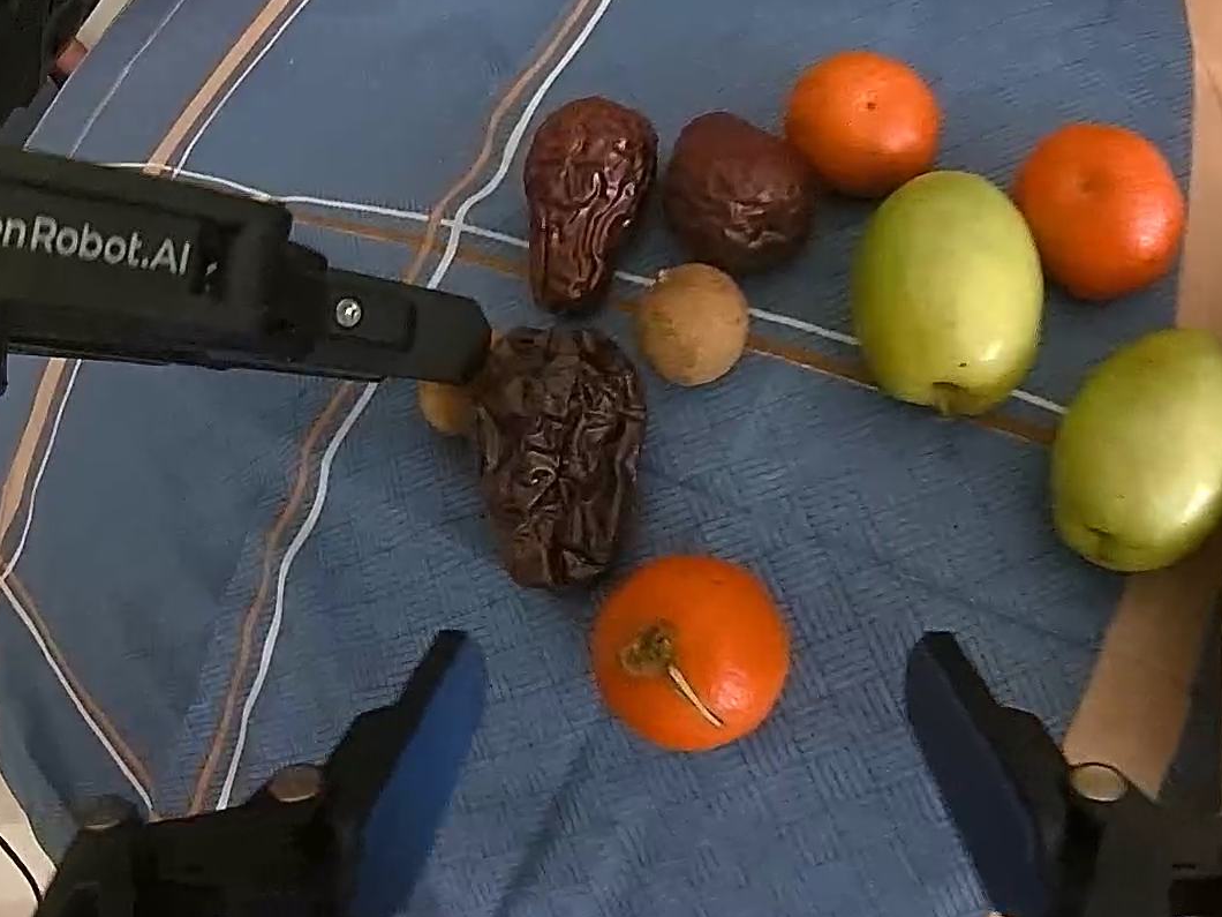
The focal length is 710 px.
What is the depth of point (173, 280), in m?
0.066
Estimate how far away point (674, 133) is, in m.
0.180
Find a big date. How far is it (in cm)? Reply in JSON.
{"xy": [562, 459], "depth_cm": 13.6}
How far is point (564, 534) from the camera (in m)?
0.138
